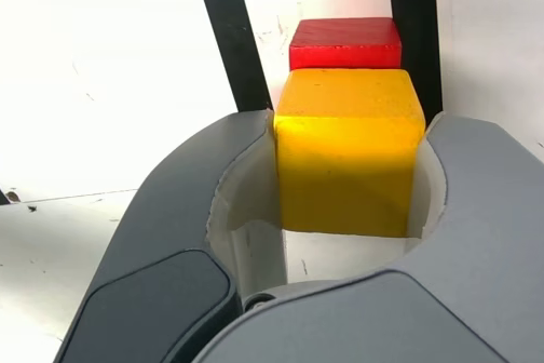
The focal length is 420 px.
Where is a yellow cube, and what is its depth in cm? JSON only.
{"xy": [350, 125], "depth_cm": 10.9}
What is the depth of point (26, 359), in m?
0.37
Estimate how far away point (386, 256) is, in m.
0.25
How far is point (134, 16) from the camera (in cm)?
19.6
